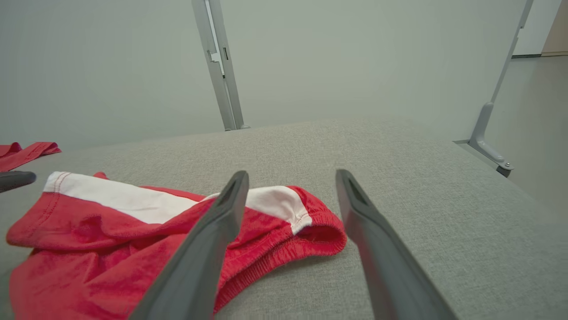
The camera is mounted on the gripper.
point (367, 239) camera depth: 7.1 cm
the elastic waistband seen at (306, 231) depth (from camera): 20.0 cm
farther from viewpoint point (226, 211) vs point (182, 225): Point (182, 225)
